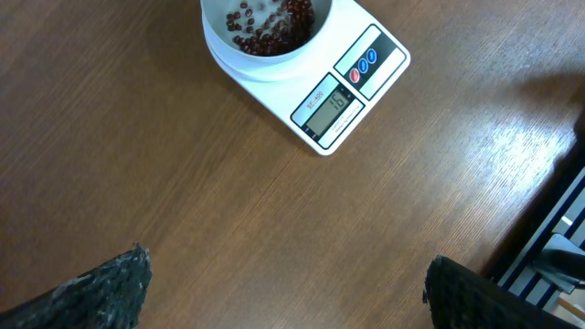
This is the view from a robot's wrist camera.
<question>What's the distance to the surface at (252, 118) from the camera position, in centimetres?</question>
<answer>34.8</answer>
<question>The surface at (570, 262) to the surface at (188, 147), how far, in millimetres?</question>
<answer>425</answer>
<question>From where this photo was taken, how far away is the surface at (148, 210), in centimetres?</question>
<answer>34.5</answer>
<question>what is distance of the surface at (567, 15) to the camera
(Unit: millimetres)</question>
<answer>349</answer>
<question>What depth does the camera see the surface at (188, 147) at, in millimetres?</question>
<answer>347</answer>
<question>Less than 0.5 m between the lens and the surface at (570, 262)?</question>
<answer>Yes.</answer>
